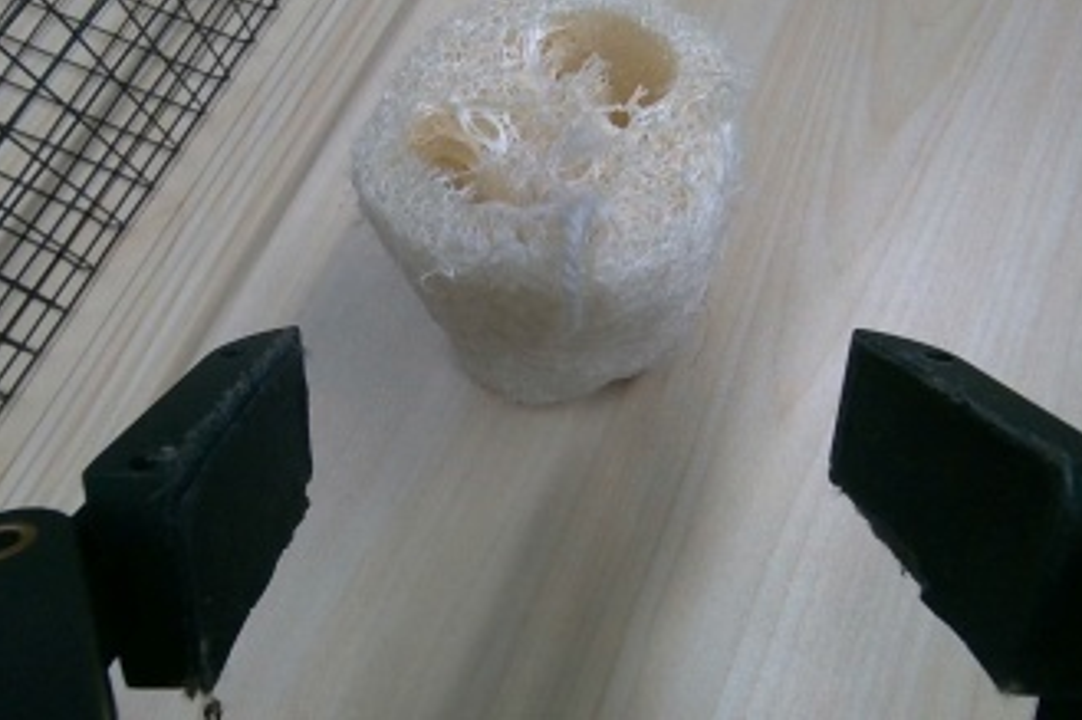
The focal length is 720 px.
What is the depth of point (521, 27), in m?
0.120
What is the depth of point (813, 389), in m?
0.173
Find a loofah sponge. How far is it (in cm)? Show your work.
Location: (554, 192)
Edge pixels: (411, 280), (735, 72)
Size in the image = sqrt((735 - 411)**2 + (280 - 72)**2) = 385 px
Physical size ~ 5.8 cm
Distance from the camera = focal length * physical size / size in the image = 720 * 5.8 / 385 = 10.8 cm
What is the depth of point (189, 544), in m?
0.066
